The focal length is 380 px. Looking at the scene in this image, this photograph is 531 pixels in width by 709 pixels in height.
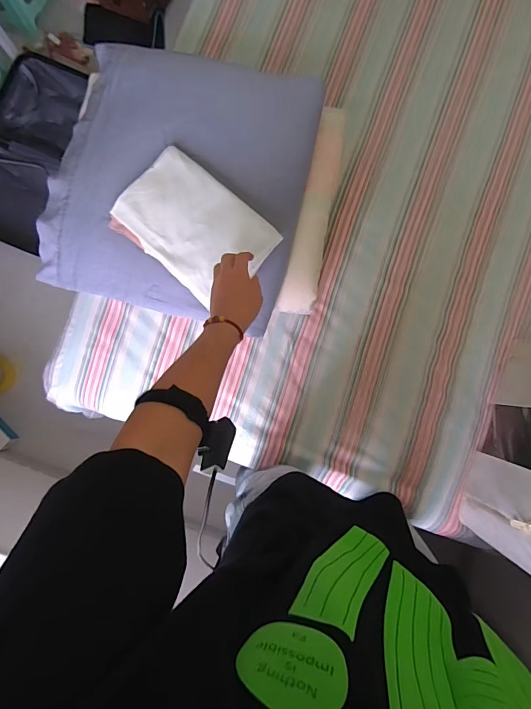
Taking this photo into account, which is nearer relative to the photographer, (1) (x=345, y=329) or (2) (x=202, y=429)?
(2) (x=202, y=429)

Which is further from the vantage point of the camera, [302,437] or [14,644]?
[302,437]

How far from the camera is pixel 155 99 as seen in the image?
2.458 feet

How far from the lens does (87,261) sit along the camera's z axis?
29.21 inches

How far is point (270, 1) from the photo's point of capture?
1.054 metres

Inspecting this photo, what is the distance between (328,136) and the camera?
837 millimetres

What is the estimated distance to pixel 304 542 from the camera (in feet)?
1.279

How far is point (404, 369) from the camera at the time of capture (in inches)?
38.91

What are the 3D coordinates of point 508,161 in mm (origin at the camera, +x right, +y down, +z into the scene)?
(648, -516, 1031)

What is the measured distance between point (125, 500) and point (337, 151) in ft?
2.767

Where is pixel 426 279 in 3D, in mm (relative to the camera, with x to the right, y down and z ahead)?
(423, -196, 1007)

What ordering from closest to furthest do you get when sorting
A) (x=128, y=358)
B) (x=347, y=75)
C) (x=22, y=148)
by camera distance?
1. (x=128, y=358)
2. (x=347, y=75)
3. (x=22, y=148)

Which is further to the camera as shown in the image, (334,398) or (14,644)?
(334,398)

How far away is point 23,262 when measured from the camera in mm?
1504

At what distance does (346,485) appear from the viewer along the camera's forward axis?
37.72 inches

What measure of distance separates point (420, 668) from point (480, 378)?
0.835m

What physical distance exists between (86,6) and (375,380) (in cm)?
184.7

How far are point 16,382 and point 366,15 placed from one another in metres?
1.693

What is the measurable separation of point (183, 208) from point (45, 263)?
321mm

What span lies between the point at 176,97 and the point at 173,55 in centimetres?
9.5

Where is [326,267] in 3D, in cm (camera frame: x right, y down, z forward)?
(15.9, -22.8, 99.3)

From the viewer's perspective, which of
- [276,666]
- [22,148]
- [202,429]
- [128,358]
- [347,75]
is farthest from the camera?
[22,148]

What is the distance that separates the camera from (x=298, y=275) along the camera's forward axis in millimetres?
795
